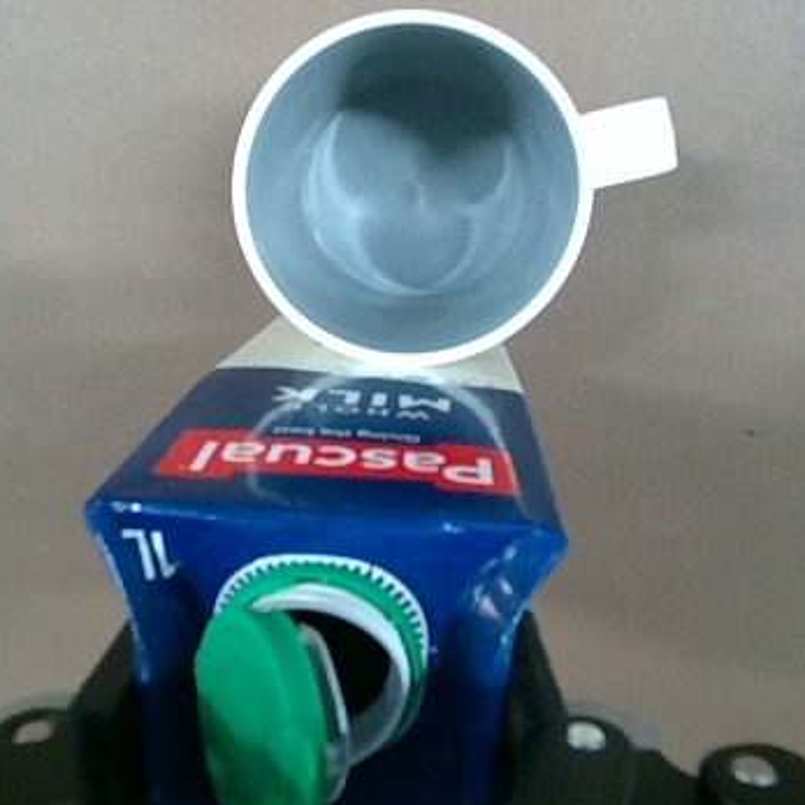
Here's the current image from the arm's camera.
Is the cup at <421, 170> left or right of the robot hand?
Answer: Right.
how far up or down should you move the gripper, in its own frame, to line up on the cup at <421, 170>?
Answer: Up: 107 millimeters.
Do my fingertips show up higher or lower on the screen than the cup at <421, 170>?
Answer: Lower.
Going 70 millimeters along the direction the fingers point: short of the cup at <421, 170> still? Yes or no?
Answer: Yes.
